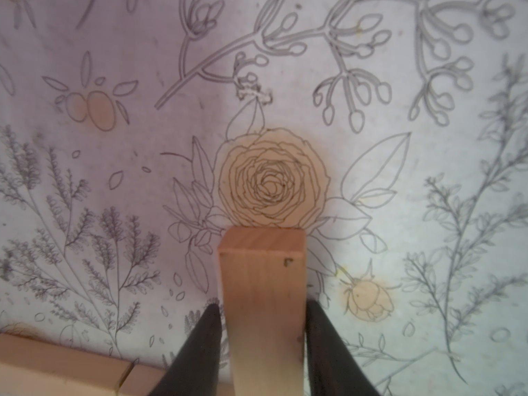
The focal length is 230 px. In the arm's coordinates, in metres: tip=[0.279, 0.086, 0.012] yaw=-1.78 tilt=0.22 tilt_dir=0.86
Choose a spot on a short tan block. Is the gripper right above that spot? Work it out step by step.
Short tan block: pixel (262, 287)
Going straight down, the gripper lands at: (263, 318)
Offset right in the image ≈ 0.000 m
Offset up in the image ≈ 0.023 m
Image right, in the arm's axes = (cos(yaw), sin(yaw)) = (cos(-1.78), sin(-1.78)) = (-0.208, -0.978)
Image up, in the arm's axes = (-sin(yaw), cos(yaw)) = (0.978, -0.208)
Move = offset right × image right + offset up × image up = 0.000 × (-0.208, -0.978) + 0.023 × (0.978, -0.208) = (0.022, -0.005) m
Target = tip + move = (0.279, 0.086) + (0.022, -0.005) = (0.301, 0.081) m
Length of the move = √(0.022² + (-0.005)²) = 0.023 m
Lined up (within 0.02 m)? 0.023 ≥ 0.02, so no
